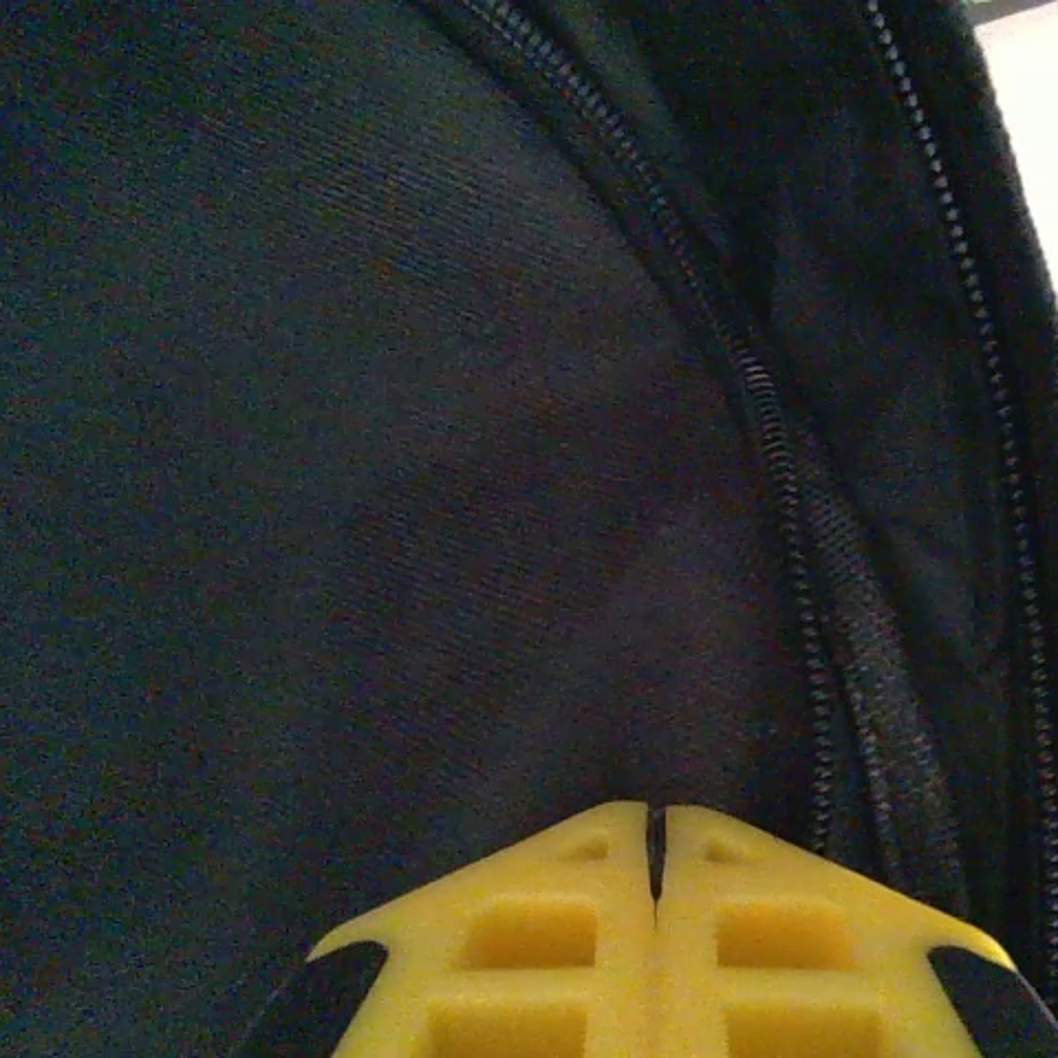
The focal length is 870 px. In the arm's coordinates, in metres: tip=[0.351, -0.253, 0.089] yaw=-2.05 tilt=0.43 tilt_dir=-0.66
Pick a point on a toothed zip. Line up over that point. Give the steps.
Toothed zip: pixel (785, 508)
Where the gripper would land: (642, 781)
Gap right in the image ≈ 0.019 m
Gap up in the image ≈ 0.038 m
Image right, in the arm's axes = (cos(yaw), sin(yaw)) = (cos(-2.05), sin(-2.05)) = (-0.461, -0.887)
Image up, in the arm's axes = (-sin(yaw), cos(yaw)) = (0.887, -0.461)
Move = gap right × image right + gap up × image up = 0.019 × (-0.461, -0.887) + 0.038 × (0.887, -0.461) = (0.025, -0.034) m
Goal = tip + move = (0.351, -0.253) + (0.025, -0.034) = (0.376, -0.287) m
Length of the move = √(0.025² + (-0.034)²) = 0.042 m
Already lined up (within 0.02 m)? 0.042 ≥ 0.02, so no
